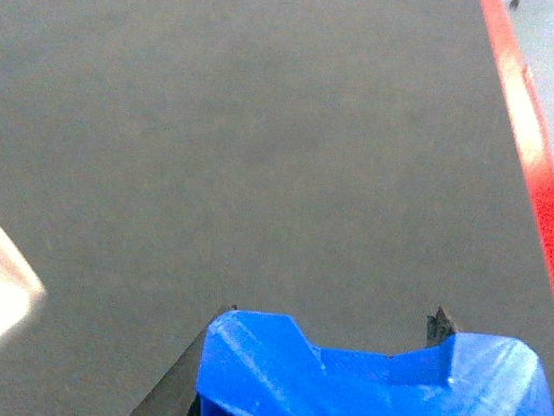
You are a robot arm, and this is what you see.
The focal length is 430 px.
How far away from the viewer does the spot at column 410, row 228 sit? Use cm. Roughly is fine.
33 centimetres
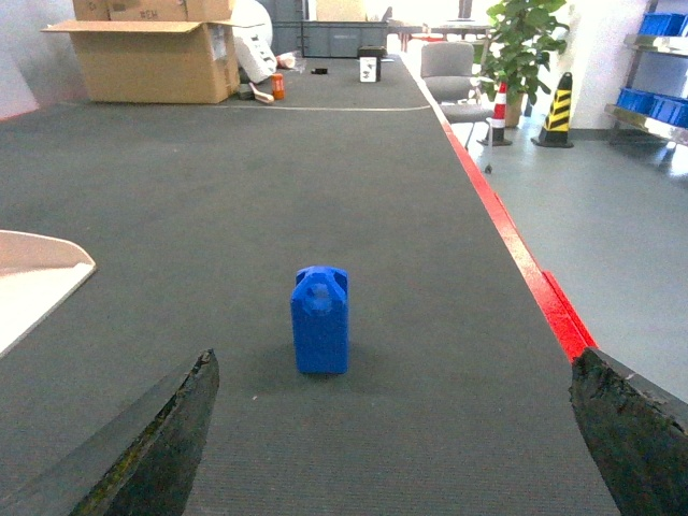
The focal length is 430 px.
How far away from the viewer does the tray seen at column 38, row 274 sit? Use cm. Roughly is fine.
52 centimetres
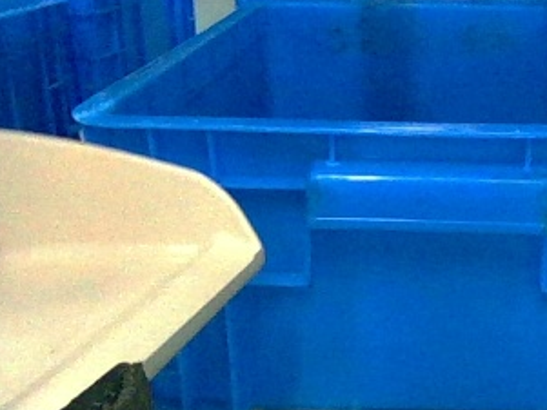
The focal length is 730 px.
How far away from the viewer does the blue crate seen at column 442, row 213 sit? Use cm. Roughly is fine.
31 centimetres
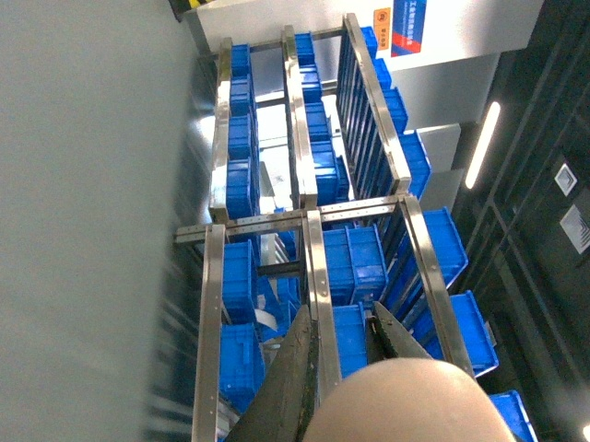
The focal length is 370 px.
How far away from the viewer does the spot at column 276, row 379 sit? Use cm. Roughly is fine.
8 centimetres
